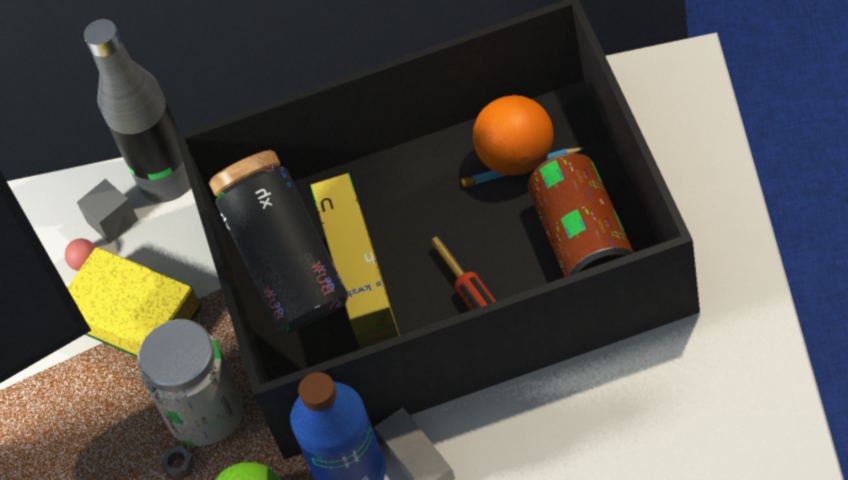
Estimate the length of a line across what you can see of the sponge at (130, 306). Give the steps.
Real size ≈ 8.0 cm
Edge pixels: (113, 346), (147, 268)
Size in pixels = √((147 - 113)² + (346 - 268)²) = 85 px
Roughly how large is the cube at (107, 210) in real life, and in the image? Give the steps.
Real size ≈ 5.1 cm
Edge pixels: (91, 191), (124, 231)
Size in pixels = √((124 - 91)² + (231 - 191)²) = 52 px
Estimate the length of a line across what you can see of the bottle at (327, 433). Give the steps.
Real size ≈ 6.3 cm
Edge pixels: (299, 445), (368, 418)
Size in pixels = √((368 - 299)² + (445 - 418)²) = 74 px
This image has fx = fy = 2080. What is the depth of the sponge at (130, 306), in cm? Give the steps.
Distance = focal length · real size / size in pixels = 2080 · 8.0 / 85 = 195.8 cm
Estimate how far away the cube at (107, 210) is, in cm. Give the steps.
Distance = focal length · real size / size in pixels = 2080 · 5.1 / 52 = 204.0 cm
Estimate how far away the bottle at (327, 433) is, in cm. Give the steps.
Distance = focal length · real size / size in pixels = 2080 · 6.3 / 74 = 177.1 cm
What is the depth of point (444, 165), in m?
2.024
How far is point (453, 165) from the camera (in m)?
2.023
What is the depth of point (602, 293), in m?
1.816
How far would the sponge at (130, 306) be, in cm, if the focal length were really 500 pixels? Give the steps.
Distance = focal length · real size / size in pixels = 500 · 8.0 / 85 = 47.1 cm
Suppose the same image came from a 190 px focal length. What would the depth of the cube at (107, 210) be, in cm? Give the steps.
Distance = focal length · real size / size in pixels = 190 · 5.1 / 52 = 18.6 cm
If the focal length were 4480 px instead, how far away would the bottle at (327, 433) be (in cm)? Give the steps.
Distance = focal length · real size / size in pixels = 4480 · 6.3 / 74 = 381.4 cm
